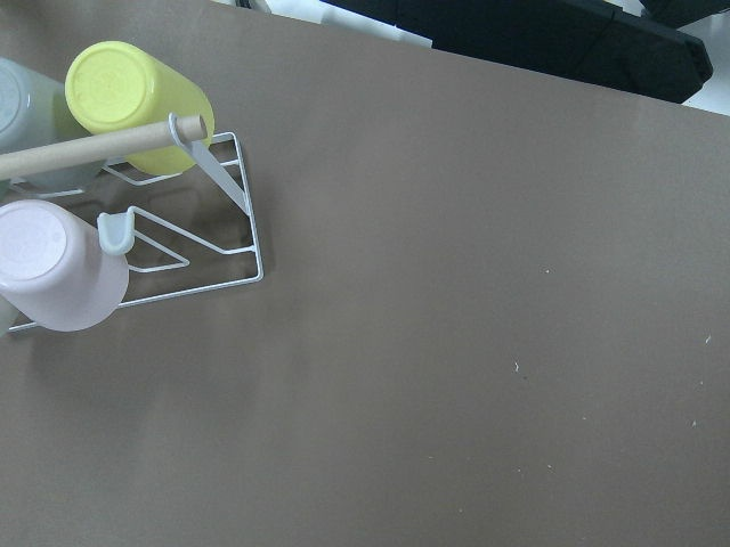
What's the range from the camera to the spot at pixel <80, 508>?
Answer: About 17.1 in.
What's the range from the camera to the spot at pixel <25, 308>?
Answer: About 12.7 in.
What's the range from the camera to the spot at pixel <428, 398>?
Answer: About 17.5 in.
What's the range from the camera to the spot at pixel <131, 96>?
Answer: About 12.1 in.
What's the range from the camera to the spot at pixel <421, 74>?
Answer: About 18.8 in.
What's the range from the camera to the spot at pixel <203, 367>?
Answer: About 17.6 in.
